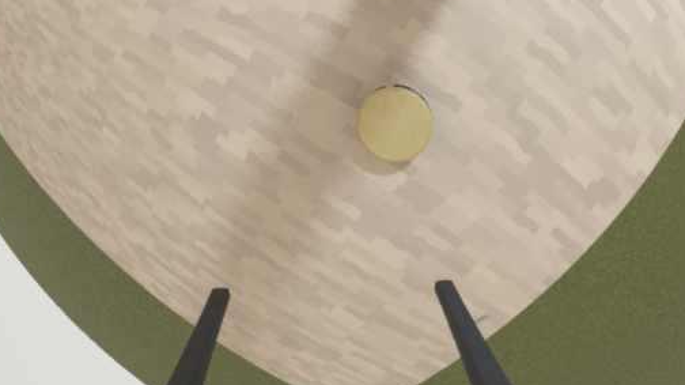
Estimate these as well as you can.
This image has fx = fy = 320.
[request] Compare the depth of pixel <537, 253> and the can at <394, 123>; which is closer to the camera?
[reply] can at <394, 123>
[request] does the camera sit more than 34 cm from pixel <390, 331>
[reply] yes
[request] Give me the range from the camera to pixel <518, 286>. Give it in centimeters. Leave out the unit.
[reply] 42.9
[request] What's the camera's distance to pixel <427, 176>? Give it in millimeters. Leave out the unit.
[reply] 392
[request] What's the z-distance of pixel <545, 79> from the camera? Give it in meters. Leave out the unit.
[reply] 0.309
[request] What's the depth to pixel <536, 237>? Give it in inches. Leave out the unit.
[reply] 15.4
